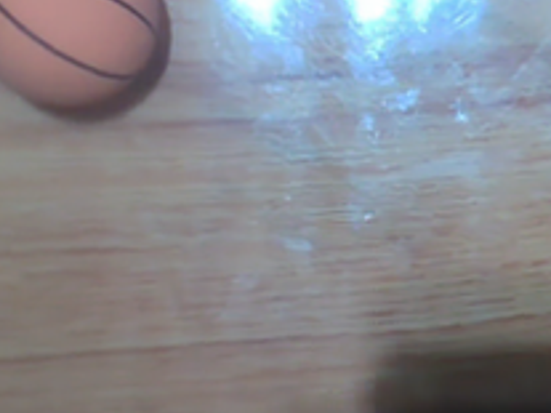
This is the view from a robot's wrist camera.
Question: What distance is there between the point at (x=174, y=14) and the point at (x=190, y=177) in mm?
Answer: 58

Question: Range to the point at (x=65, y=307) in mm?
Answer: 440

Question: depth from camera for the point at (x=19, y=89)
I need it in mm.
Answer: 395

